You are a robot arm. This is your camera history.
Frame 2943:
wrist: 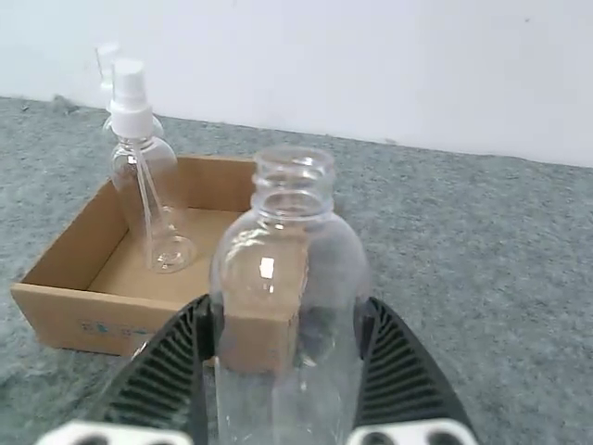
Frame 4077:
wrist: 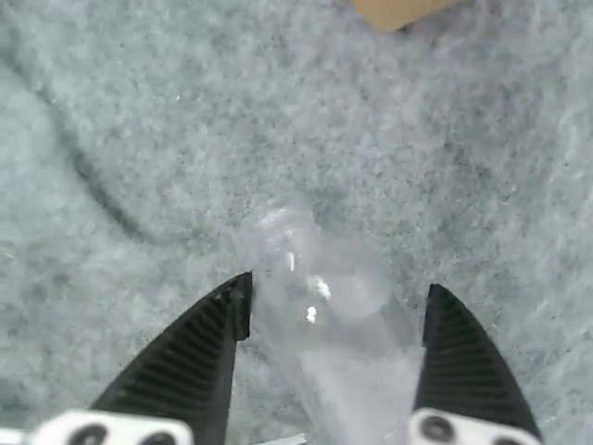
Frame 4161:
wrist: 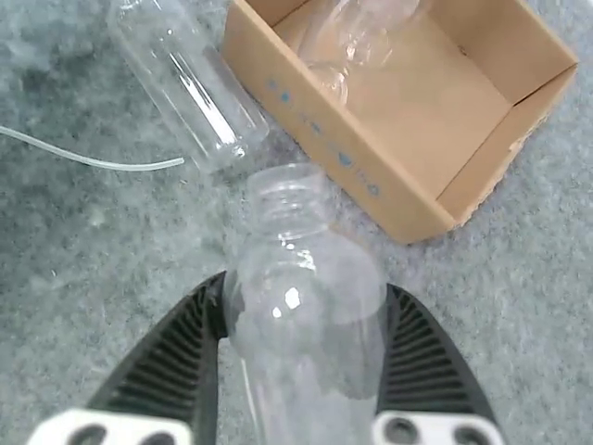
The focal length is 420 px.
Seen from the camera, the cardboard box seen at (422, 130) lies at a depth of 27.4 cm.
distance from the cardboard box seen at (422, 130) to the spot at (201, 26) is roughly 15.1 cm
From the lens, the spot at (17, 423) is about 18.0 cm away.
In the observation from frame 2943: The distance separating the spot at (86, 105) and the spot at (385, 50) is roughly 44.0 cm.
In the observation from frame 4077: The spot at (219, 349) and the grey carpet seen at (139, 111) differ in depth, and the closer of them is the spot at (219, 349).
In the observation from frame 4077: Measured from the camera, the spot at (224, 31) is 12.3 cm away.
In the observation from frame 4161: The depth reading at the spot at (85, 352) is 19.4 cm.
